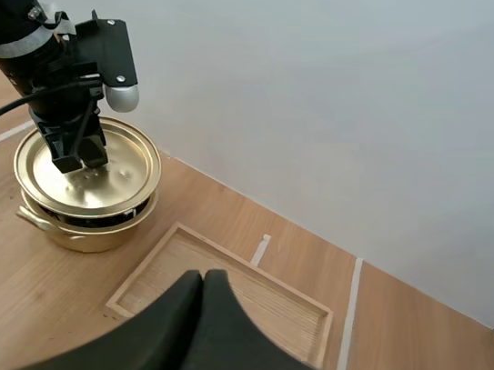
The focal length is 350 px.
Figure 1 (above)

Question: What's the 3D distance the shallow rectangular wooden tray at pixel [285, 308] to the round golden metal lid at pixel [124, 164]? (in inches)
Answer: 11.7 in

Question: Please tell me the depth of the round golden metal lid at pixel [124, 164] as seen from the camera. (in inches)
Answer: 18.4 in

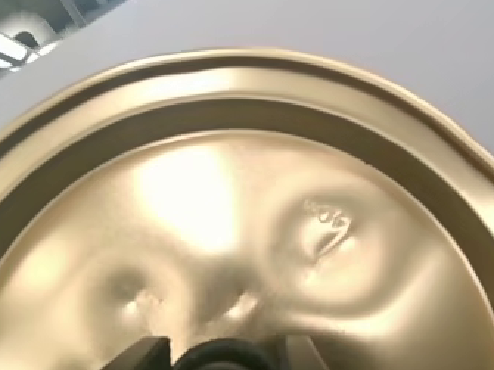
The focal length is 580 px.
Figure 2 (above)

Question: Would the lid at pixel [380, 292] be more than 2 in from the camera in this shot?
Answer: yep

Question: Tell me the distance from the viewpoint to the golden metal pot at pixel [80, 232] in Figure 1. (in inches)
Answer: 15.7 in

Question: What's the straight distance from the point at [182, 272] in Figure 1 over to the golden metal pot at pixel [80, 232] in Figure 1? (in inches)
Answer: 5.8 in

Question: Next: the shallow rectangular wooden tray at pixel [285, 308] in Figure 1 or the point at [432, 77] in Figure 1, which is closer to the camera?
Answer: the point at [432, 77] in Figure 1

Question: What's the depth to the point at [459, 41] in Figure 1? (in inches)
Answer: 15.6 in

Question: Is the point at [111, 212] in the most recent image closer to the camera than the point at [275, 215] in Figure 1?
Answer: yep

